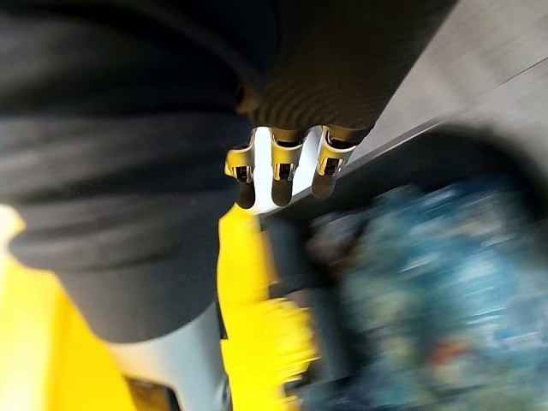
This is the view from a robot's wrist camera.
Query: Does pixel column 218, row 348 or pixel column 536, row 59 sit farther from the camera? Reply in plain English.
Result: I think pixel column 536, row 59.
Query: Relative to the camera, is pixel column 462, row 32 farther off than pixel column 417, row 132?
Result: Yes
Query: How far is pixel column 14, row 251 from me, looking through this camera? Reply in plain English.
Result: Its depth is about 4.6 centimetres.
Query: How far is pixel column 218, row 348 away from pixel column 536, row 59? Reply in plain English.
Result: Straight line: 73.9 centimetres.
Query: How far is pixel column 471, row 46 from where the picture was taken? Reply in plain English.
Result: 55.9 centimetres.
